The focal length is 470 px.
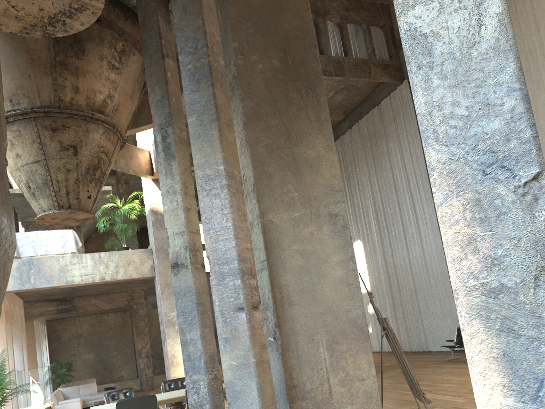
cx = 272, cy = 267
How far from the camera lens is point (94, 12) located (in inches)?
112

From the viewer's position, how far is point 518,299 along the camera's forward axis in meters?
1.39

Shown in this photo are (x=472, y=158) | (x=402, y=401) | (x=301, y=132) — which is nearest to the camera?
(x=472, y=158)

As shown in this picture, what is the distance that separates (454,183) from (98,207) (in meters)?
14.7

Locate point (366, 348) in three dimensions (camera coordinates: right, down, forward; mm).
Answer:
(1046, 888, 5180)

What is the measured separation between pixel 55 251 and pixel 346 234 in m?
8.76

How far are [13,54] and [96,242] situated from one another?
21.9m

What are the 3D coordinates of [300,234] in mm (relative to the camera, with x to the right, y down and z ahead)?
(312, -364, 5130)

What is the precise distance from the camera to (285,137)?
5.27m

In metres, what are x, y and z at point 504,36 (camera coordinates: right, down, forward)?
(0.72, -0.72, 1.45)

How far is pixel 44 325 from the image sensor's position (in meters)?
23.4

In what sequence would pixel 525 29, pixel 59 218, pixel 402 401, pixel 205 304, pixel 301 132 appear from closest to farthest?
pixel 301 132
pixel 205 304
pixel 59 218
pixel 402 401
pixel 525 29

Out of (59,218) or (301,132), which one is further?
(59,218)

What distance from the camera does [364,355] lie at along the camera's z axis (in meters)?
5.16

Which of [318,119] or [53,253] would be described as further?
[53,253]

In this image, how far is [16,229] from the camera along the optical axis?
18903mm

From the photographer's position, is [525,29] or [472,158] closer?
[472,158]

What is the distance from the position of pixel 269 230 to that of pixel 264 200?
34 cm

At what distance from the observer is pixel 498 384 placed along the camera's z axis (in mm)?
1404

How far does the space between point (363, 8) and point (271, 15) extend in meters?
11.4

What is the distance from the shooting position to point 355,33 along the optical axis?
17.3m

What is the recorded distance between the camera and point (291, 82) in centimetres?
543

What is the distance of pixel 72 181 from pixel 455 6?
20.0 ft
